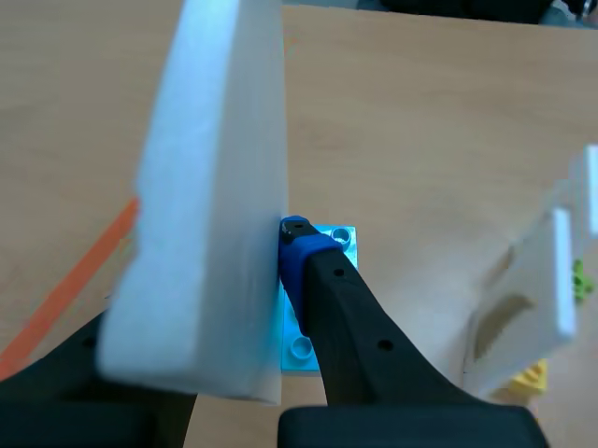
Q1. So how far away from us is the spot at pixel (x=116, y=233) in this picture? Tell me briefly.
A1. Approximately 32 cm.

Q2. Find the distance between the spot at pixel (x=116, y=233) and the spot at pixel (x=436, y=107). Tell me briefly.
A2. Around 35 cm, point to point.

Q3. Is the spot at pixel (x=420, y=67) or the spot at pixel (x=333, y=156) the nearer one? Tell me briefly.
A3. The spot at pixel (x=333, y=156) is closer to the camera.

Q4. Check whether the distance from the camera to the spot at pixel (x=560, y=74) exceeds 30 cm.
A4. yes

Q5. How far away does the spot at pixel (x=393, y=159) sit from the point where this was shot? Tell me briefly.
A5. The depth is 35 cm.

